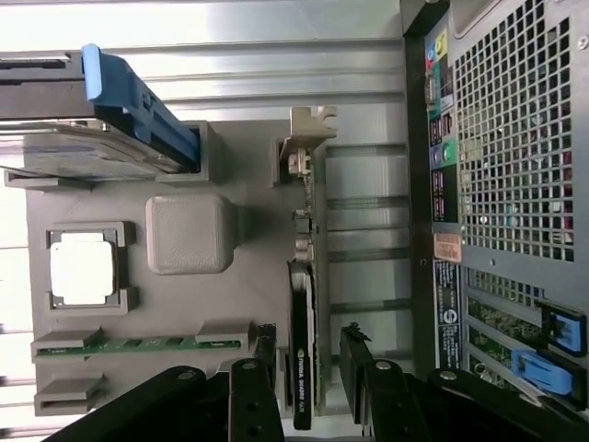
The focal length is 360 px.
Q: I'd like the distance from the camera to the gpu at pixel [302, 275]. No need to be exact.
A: 8 in.
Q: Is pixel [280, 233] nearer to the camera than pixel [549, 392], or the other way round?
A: Pixel [549, 392].
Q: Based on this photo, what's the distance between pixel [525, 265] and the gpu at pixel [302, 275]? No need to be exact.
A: 4 in.
